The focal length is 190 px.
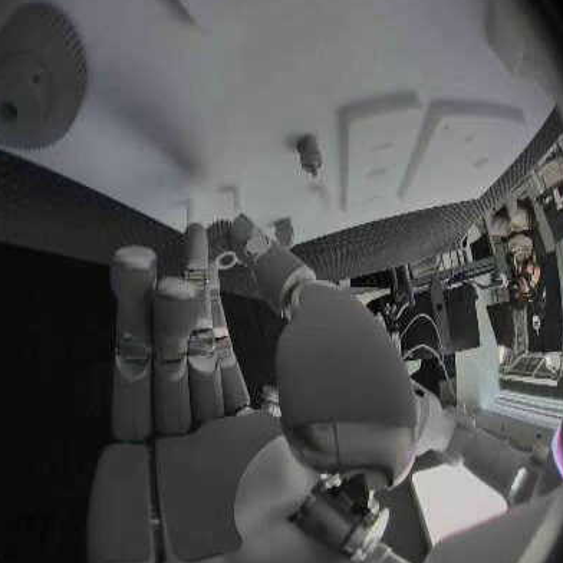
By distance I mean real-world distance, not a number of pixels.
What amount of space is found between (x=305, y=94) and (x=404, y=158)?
0.100 meters

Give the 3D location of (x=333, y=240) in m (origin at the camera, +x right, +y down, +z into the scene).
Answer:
(0.083, -0.052, 0.303)

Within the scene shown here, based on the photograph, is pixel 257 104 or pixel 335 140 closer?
pixel 257 104

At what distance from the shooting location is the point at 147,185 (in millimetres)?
111

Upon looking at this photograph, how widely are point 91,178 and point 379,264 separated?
0.601 meters

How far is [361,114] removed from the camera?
9.7cm

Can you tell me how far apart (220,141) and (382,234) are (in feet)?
0.978

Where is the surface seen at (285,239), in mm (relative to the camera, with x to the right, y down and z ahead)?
(4, -36, 205)

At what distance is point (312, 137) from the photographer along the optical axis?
0.115 m

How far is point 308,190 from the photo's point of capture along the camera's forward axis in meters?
0.169

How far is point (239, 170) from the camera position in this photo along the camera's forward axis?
0.422 ft

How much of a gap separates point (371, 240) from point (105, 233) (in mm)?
383

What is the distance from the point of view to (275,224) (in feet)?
0.702

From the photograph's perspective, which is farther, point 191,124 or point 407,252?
point 407,252

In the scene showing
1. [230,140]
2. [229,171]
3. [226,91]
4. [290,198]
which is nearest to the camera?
[226,91]

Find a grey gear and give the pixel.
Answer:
(32,78)

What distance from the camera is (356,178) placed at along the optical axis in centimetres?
15.5

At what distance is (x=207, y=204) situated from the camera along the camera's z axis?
15.5cm
